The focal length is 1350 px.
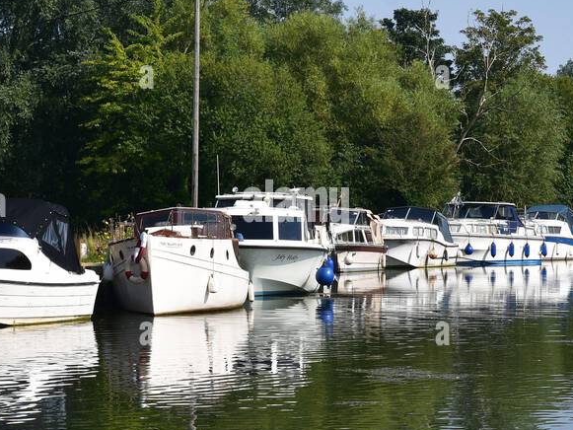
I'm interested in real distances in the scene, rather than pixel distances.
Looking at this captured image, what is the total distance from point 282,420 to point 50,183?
39692mm

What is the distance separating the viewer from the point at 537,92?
3118 inches

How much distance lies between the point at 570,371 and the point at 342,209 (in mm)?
30807

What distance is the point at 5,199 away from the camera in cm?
3329

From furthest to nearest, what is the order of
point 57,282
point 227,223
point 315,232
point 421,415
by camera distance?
point 315,232, point 227,223, point 57,282, point 421,415

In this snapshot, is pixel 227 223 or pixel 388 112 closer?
pixel 227 223

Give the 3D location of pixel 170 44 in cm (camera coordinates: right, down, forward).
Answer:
(-492, -719, 5729)

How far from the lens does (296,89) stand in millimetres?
57638

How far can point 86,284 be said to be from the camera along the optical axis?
32.8 meters

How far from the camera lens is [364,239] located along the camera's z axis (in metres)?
55.0

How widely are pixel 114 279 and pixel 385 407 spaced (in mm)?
17521

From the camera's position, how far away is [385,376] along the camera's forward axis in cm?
2308

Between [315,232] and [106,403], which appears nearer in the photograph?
[106,403]

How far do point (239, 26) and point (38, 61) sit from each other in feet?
30.1

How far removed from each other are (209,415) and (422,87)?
181ft

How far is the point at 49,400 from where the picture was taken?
19940 millimetres

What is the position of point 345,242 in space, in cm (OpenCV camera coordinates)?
(236, 109, 5382)

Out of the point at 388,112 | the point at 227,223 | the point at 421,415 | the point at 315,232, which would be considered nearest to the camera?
the point at 421,415

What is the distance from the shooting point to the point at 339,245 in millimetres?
53287

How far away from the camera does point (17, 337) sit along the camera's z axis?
29.0 m

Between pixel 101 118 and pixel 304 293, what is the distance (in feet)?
48.6

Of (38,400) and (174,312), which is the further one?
(174,312)

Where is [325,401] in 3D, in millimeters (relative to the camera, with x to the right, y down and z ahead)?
(590, 2795, 20098)
